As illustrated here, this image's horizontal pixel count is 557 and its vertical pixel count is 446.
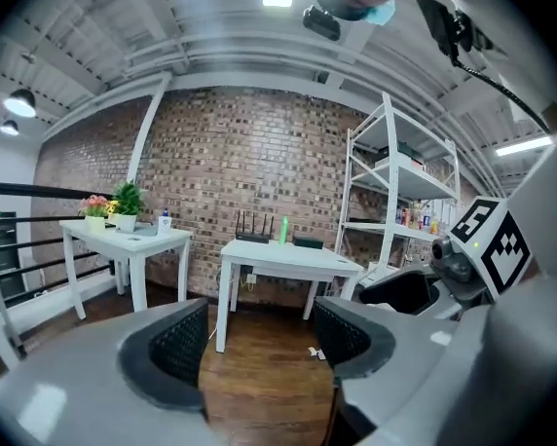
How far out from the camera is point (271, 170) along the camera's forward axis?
131.8 centimetres

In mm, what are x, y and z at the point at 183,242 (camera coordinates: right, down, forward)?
(-666, 139, 907)

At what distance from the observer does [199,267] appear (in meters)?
1.269

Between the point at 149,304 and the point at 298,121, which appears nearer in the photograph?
the point at 149,304

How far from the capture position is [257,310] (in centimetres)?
131.8

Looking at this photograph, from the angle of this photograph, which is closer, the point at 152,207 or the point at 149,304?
the point at 149,304

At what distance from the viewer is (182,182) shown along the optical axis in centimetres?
123.5

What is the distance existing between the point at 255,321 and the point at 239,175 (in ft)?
4.429

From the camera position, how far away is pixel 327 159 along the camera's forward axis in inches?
53.87

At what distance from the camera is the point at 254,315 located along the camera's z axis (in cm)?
126.7

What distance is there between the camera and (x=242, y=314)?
1.241 meters

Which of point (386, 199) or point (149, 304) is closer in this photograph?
point (149, 304)

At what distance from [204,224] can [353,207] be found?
4.796ft

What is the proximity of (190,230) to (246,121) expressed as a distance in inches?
47.65

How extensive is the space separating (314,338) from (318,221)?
1048 millimetres

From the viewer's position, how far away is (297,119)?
133.0 cm

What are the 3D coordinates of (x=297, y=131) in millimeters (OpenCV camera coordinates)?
(199, -899, 1333)

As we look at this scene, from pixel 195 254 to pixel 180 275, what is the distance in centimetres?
33.8

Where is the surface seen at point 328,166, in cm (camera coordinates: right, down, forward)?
(49.3, -55.6, 137.1)

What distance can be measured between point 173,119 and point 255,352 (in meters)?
2.323

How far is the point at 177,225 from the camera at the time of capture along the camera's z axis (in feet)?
4.070
